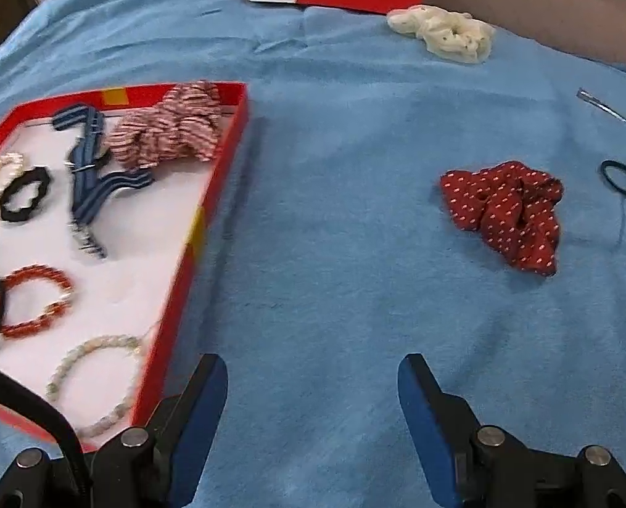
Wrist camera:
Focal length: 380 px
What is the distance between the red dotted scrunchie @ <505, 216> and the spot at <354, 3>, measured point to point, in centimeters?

Somewhere around 37.9 cm.

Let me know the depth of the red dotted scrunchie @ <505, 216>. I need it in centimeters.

The depth is 21.1 cm.

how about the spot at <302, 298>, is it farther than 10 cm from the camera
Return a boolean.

true

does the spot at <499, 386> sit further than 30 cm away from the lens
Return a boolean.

false

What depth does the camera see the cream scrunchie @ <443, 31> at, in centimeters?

It's roughly 35.0 cm from the lens.

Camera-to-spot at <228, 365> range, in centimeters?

I'd say 18.0 cm.

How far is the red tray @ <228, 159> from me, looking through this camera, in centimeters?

The depth is 24.7 cm.

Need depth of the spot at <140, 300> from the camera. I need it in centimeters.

Roughly 19.3 cm.

